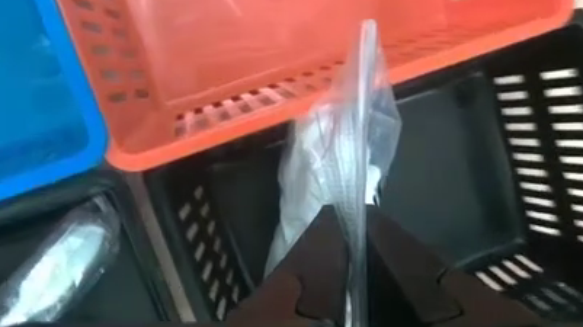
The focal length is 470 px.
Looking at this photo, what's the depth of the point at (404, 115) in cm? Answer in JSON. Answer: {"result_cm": 20.3}
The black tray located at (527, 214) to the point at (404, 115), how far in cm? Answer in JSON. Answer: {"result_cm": 7.2}
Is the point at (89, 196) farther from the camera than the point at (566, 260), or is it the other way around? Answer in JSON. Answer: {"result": "point at (566, 260)"}
